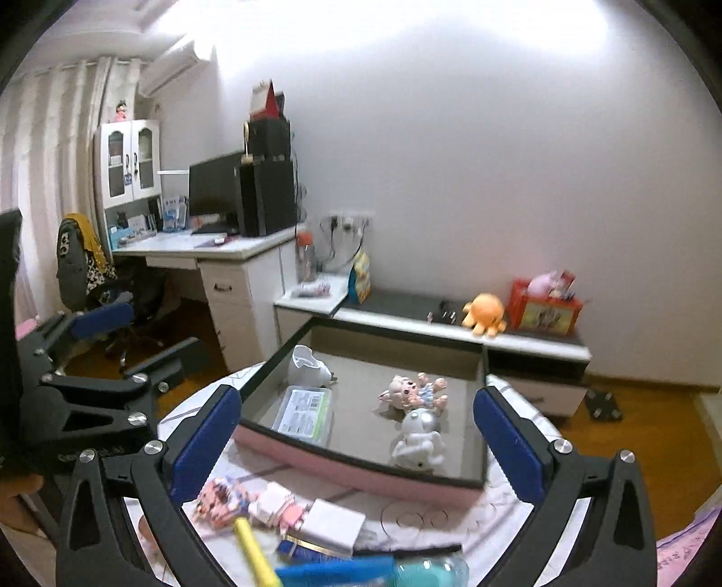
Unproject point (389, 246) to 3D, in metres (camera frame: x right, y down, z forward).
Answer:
(0.170, -0.313, 1.364)

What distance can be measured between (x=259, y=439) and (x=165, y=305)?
2.331 m

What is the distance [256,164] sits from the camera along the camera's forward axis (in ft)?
3.455

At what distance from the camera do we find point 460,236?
1216 millimetres

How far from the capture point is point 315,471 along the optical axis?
250 mm

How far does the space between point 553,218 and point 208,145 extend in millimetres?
2086

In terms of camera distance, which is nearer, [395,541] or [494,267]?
[395,541]

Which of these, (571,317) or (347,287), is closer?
(571,317)

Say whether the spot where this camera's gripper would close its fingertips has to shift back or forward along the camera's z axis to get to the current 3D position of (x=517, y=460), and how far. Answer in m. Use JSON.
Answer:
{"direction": "back", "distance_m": 0.063}

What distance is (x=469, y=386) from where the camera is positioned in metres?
0.370

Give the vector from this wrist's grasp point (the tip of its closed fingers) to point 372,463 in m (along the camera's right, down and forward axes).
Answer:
(0.014, 0.098, 0.086)

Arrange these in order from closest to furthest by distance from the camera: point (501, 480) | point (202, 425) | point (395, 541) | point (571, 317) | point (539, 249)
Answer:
point (202, 425) < point (395, 541) < point (501, 480) < point (571, 317) < point (539, 249)

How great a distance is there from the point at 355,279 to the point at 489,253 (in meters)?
0.659

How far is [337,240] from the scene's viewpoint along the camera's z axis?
143.3cm

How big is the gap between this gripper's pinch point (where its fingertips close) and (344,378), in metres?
0.276

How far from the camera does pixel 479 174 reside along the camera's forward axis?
1.060m

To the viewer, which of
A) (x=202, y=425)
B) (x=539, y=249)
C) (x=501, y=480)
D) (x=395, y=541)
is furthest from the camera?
(x=539, y=249)

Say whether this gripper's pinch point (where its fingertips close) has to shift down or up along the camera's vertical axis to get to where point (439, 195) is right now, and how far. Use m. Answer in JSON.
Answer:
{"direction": "up", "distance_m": 0.563}

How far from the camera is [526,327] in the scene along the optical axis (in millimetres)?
1063

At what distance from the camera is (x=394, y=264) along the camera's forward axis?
139.4cm

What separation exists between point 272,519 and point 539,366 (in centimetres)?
115.2

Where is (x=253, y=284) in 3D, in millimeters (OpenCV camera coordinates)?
(-428, -103, 1117)

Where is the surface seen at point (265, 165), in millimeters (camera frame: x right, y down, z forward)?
(-406, -649, 1094)

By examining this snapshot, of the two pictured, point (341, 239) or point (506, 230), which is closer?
point (506, 230)

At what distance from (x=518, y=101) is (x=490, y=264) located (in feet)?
2.718

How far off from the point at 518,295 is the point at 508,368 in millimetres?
325

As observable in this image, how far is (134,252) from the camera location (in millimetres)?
1313
